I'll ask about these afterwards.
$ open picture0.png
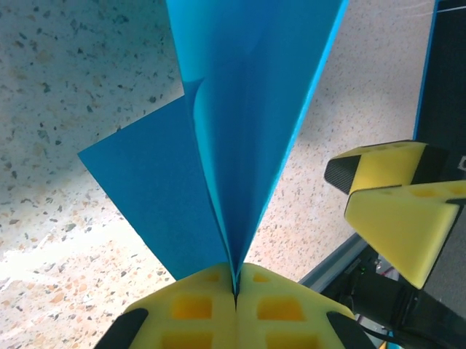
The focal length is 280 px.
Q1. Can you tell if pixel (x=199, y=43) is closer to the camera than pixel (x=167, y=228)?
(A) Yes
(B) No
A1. A

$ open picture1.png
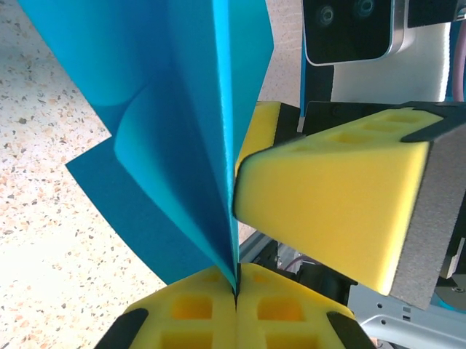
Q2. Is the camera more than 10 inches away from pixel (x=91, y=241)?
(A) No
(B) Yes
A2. A

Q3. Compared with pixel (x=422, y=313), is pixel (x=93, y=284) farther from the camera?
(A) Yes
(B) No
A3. B

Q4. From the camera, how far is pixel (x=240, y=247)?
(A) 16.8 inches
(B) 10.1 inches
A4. A

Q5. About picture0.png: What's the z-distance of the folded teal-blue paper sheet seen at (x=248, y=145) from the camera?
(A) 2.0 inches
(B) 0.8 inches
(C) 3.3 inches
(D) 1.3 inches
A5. C

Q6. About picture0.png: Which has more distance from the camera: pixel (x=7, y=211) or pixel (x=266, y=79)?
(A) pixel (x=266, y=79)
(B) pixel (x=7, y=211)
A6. B

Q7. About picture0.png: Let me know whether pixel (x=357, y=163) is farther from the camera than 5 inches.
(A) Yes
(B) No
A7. A

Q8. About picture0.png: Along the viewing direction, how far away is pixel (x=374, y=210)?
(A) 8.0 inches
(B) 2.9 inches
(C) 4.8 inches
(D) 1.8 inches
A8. C

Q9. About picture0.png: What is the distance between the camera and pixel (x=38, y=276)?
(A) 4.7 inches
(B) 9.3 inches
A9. A

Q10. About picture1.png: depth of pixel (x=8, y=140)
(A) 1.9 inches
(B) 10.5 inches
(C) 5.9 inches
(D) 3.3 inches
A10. C

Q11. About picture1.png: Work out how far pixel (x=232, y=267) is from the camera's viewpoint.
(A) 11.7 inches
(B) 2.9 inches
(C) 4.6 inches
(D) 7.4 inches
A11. B

